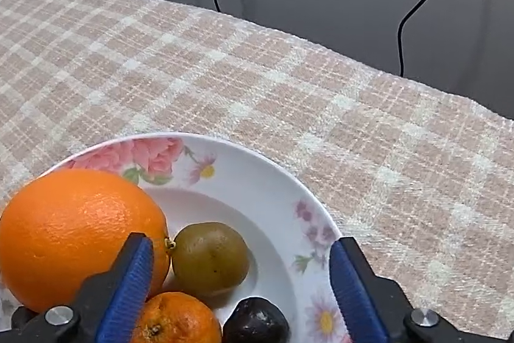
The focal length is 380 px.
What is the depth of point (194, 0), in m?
0.54
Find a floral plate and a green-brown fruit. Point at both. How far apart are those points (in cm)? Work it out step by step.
Floral plate: at (284, 225), depth ≈ 15.8 cm
Green-brown fruit: at (210, 257), depth ≈ 14.5 cm
Gap in the image plane ≈ 3.3 cm
Depth gap = 15.8 - 14.5 = 1.3 cm
Distance = √(gap in the image plane² + depth gap²) = √(3.3² + 1.3²) = 3.5 cm
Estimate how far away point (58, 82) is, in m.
0.27
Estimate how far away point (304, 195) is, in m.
0.16
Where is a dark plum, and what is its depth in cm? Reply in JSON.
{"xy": [254, 329], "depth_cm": 13.0}
